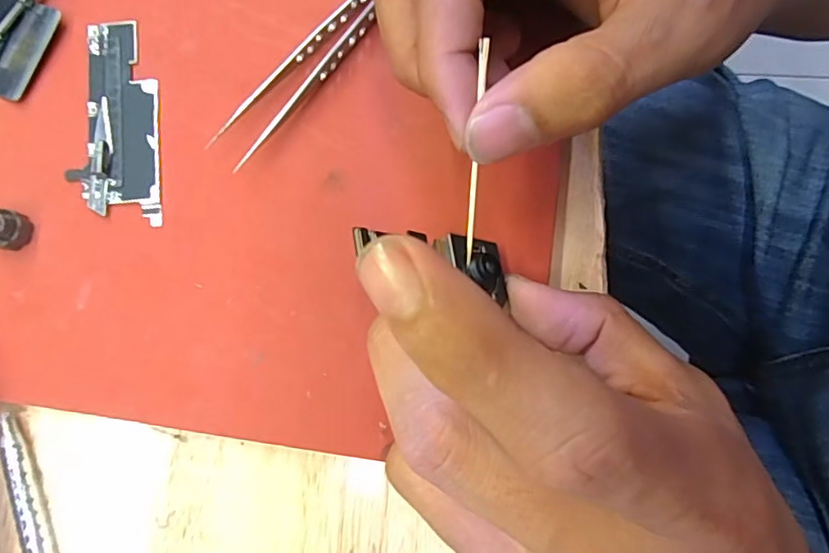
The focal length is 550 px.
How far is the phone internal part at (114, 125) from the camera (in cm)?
18.5
